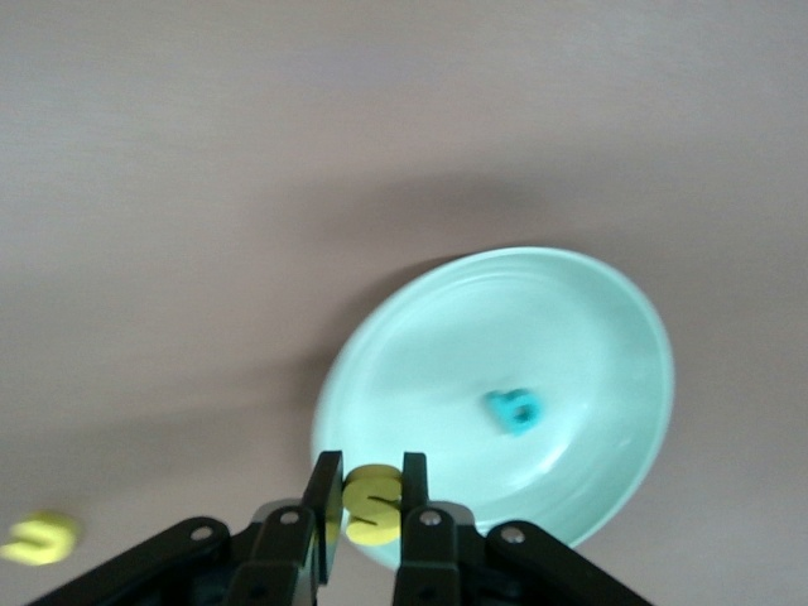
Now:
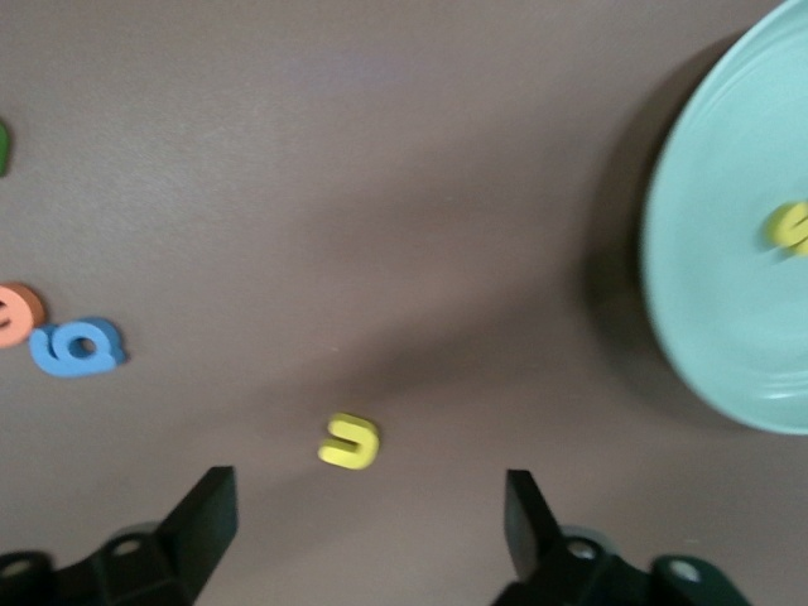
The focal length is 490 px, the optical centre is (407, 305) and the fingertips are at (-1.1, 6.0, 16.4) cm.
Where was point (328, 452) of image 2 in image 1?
[13, 551]
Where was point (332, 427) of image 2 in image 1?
[23, 528]
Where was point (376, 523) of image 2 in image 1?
out of view
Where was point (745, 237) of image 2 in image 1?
[459, 406]
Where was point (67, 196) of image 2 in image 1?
out of view
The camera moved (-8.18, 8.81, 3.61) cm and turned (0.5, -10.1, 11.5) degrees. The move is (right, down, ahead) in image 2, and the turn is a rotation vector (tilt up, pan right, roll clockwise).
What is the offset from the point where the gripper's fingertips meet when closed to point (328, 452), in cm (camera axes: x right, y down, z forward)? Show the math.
In image 1: (13, 551)
Lens distortion: small
Without the rotation = (13, 551) rotated by (-0.5, 10.1, -11.5) degrees = (186, 589)
Parallax in x = 186 - 328 = -142 px
Pixels from centre = 186 - 407 = -221 px
Depth = (focal length * move right - pixels from centre * move ahead) / parallax = (490 * (-8.18) - (-221) * 3.61) / (-142) = (-4008.2 - (-797.81)) / (-142) = -3210.39 / (-142) = 22.6 cm
Right of the camera = (x - centre x) * depth / focal length = (328 - 407) * 22.6 / 490 = -3.6 cm
Down from the camera = (y - centre y) * depth / focal length = (452 - 305) * 22.6 / 490 = 6.8 cm
From the fingertips = (right, down, depth) - fingertips = (-3.6, 6.8, 22.6) - (-1.1, 6.0, 16.4) = (-2.5, 0.8, 6.2) cm
Between the fingers? no
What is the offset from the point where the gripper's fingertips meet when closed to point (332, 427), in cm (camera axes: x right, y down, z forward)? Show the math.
In image 1: (23, 528)
Lens distortion: small
Without the rotation = (23, 528) rotated by (-0.5, 10.1, -11.5) degrees = (190, 567)
Parallax in x = 190 - 332 = -142 px
Pixels from centre = 190 - 407 = -217 px
Depth = (focal length * move right - pixels from centre * move ahead) / parallax = (490 * (-8.18) - (-217) * 3.61) / (-142) = (-4008.2 - (-783.37)) / (-142) = -3224.83 / (-142) = 22.7 cm
Right of the camera = (x - centre x) * depth / focal length = (332 - 407) * 22.7 / 490 = -3.5 cm
Down from the camera = (y - centre y) * depth / focal length = (427 - 305) * 22.7 / 490 = 5.7 cm
From the fingertips = (right, down, depth) - fingertips = (-3.5, 5.7, 22.7) - (-1.1, 6.0, 16.4) = (-2.4, -0.3, 6.3) cm
Between the fingers? no
